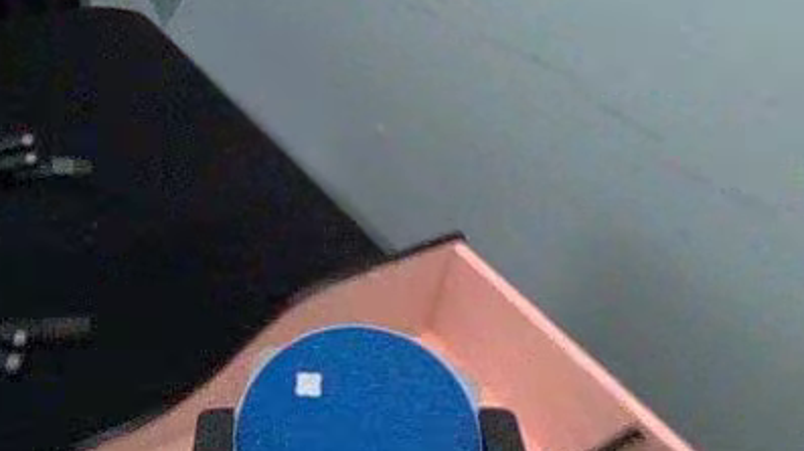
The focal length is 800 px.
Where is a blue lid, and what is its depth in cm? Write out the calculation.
Position in the image: (357, 439)
Edge pixels: (235, 445), (480, 445)
Size in the image = 480 - 235 = 245 px
Actual size ~ 4.6 cm
Depth = focal length * actual size / size in the image = 800 * 4.6 / 245 = 15.0 cm
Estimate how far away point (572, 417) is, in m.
0.308
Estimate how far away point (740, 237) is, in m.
0.336
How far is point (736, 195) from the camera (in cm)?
33.2
